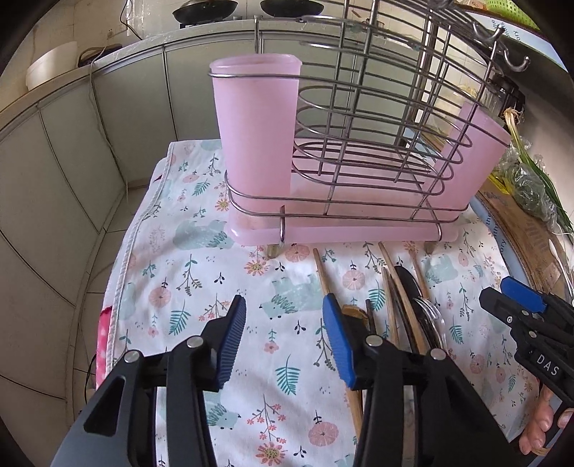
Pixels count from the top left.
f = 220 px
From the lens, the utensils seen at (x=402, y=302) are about 0.174 meters away.
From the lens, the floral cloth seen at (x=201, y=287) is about 0.188 meters away.
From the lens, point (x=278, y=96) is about 0.110 meters away.
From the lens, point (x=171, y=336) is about 0.158 meters away.
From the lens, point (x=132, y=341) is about 0.146 meters away.
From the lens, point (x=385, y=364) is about 0.063 meters away.
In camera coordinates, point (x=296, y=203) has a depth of 0.201 meters.
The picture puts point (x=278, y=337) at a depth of 0.168 meters.
